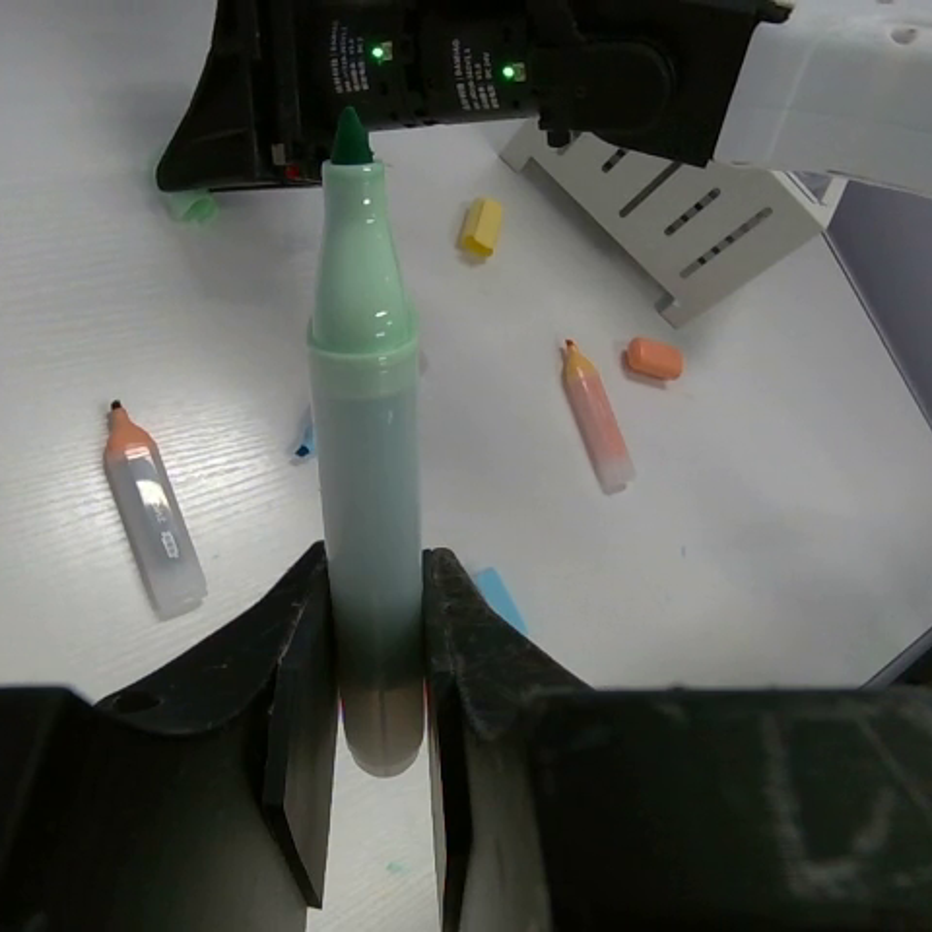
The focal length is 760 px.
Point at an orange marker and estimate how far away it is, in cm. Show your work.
Position in the image: (583, 383)
Opposite edges: (567, 341), (621, 488)
Apparent span = √((621 - 567)² + (488 - 341)²) = 157 px
Physical span ≈ 10.4 cm
Distance from the camera = focal length · physical span / apparent span = 760 · 10.4 / 157 = 50.3 cm
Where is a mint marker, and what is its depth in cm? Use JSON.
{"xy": [362, 331], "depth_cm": 8.9}
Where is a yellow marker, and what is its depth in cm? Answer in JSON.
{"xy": [478, 237], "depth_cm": 49.1}
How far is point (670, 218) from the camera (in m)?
0.513
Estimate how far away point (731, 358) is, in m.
0.591
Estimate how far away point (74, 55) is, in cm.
41.8
